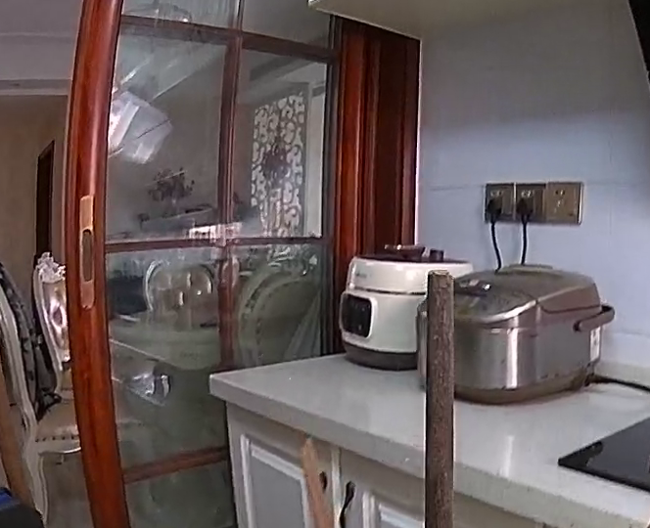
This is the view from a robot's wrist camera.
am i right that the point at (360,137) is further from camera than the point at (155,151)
yes

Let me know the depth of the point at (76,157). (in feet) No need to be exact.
Close to 4 ft.

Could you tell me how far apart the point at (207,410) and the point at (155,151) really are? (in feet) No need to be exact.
Best guess: 2 ft.

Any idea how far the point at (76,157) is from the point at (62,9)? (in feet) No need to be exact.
Around 12 ft.

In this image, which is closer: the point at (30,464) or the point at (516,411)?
Pretty sure it's the point at (516,411).

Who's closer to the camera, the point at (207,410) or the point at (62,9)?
It's the point at (207,410).

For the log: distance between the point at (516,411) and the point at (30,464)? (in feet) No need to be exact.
Close to 6 ft.

